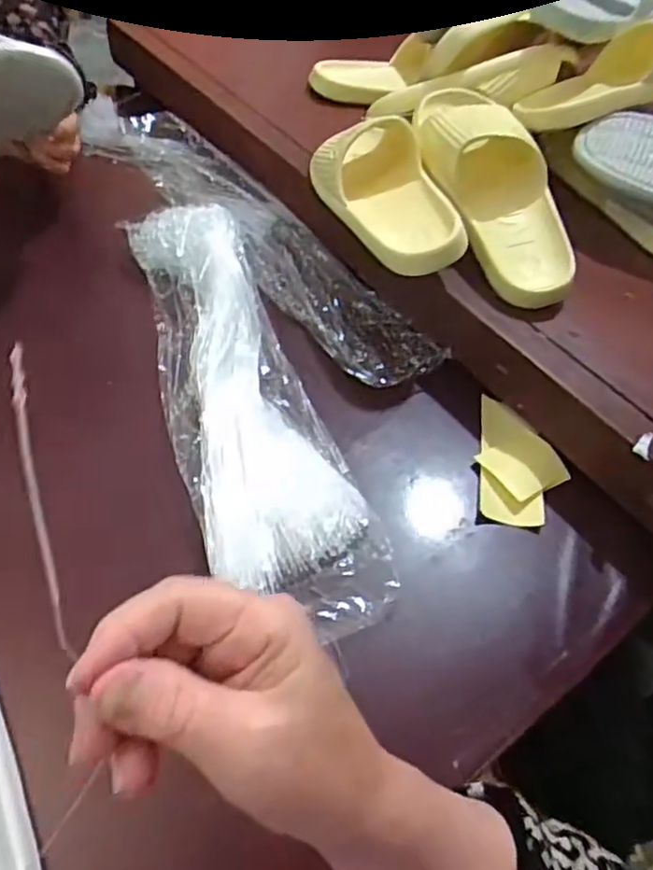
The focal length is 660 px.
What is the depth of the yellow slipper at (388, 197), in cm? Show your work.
Opposite edges: (345, 129), (425, 276)
Real span across the view ≈ 16.3 cm
Span in the image = sqrt((425 - 345)^2 + (276 - 129)^2) = 167 px
Distance = focal length * real span / span in the image = 660 * 16.3 / 167 = 64.4 cm
